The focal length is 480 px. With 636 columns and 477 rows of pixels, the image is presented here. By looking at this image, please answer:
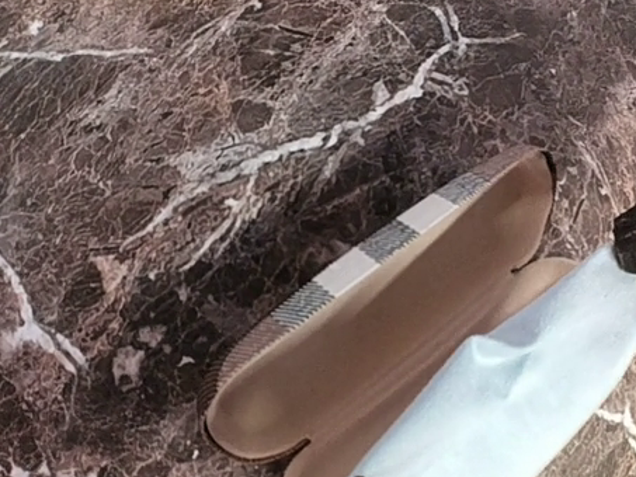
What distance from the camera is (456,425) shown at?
108mm

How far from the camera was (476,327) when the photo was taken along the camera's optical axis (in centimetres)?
18.7

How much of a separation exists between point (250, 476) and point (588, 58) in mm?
286

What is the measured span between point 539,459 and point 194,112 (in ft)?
0.587

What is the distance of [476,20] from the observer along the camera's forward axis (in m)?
0.233

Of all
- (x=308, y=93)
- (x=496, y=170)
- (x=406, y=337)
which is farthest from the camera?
(x=308, y=93)

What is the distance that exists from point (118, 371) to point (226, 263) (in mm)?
59

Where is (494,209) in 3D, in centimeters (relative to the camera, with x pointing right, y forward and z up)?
(6.5, 17.0, 1.1)

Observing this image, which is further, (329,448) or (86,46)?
(86,46)

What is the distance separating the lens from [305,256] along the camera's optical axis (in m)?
0.188

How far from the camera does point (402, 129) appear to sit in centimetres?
20.8

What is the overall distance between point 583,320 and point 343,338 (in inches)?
3.02

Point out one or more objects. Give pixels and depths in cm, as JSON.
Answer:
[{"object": "pale blue cloth", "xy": [508, 413], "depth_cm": 11.5}]

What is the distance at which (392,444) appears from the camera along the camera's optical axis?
10.2cm

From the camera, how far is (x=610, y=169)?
22.9cm

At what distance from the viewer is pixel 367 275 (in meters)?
0.136

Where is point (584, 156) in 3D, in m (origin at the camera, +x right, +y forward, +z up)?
(0.141, 0.227, 0.044)
